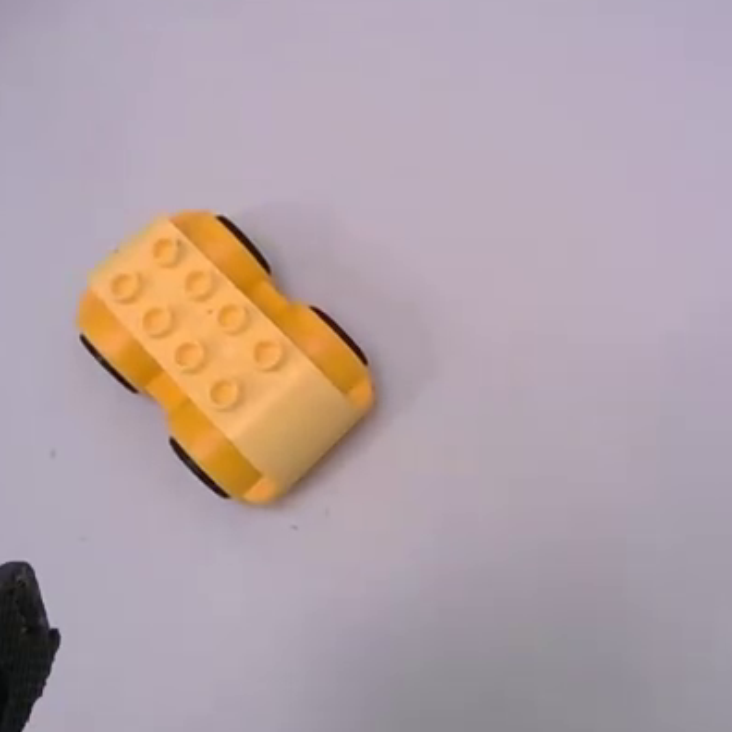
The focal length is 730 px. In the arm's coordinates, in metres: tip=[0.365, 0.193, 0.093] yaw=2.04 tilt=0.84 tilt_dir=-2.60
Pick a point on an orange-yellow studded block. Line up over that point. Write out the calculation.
Orange-yellow studded block: pixel (261, 383)
Going straight down, the gripper lands at: (434, 616)
Gap right in the picture ≈ -0.045 m
Gap up in the picture ≈ 0.061 m
Picture right, in the arm's axes = (cos(yaw), sin(yaw)) = (cos(2.04), sin(2.04)) = (-0.452, 0.892)
Picture up, in the arm's axes = (-sin(yaw), cos(yaw)) = (-0.892, -0.452)
Move = gap right · picture right + gap up · picture up = -0.045 · (-0.452, 0.892) + 0.061 · (-0.892, -0.452) = (-0.034, -0.068) m
Goal = tip + move = (0.365, 0.193) + (-0.034, -0.068) = (0.331, 0.125) m
Length of the move = √((-0.034)² + (-0.068)²) = 0.076 m
Already lined up (within 0.02 m)? 0.076 ≥ 0.02, so no
